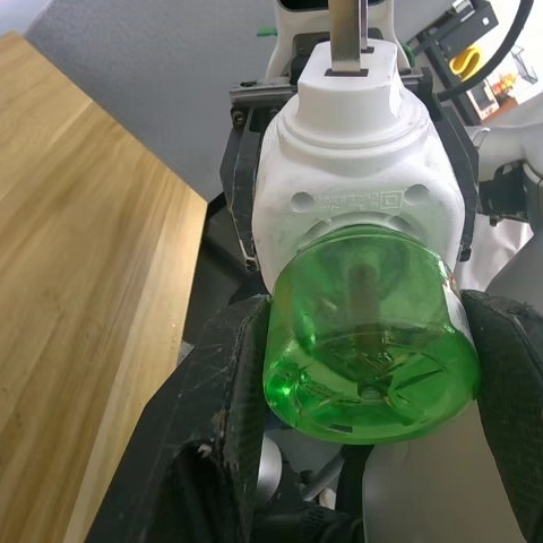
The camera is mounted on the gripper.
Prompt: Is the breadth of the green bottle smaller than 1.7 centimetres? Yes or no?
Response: no

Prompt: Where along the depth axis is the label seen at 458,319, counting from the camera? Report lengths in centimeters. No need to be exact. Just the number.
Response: 8

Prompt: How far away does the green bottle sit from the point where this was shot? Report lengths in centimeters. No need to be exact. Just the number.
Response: 8

